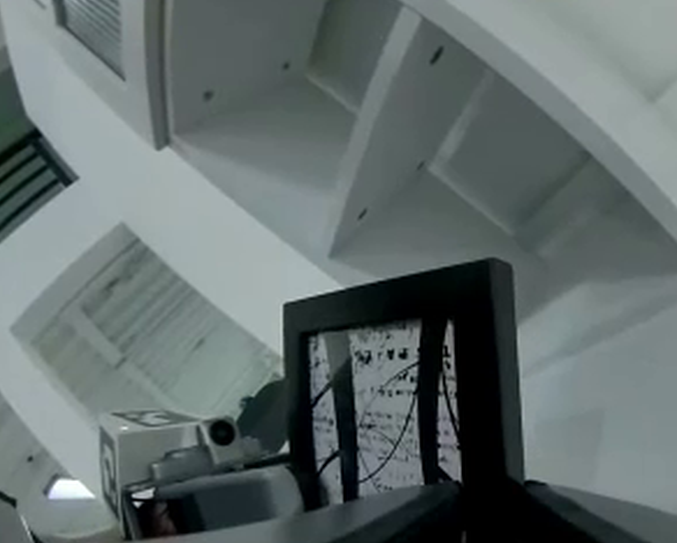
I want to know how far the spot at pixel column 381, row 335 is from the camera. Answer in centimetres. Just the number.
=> 12.6
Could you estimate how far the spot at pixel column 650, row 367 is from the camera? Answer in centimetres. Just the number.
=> 15.6
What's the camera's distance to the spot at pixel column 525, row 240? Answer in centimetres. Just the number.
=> 47.2
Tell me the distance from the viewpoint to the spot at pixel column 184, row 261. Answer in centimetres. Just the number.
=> 161.0
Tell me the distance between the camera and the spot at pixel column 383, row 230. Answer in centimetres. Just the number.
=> 42.7
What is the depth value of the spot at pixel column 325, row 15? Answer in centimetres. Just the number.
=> 47.8
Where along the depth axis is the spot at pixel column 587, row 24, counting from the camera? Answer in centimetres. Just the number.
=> 27.2
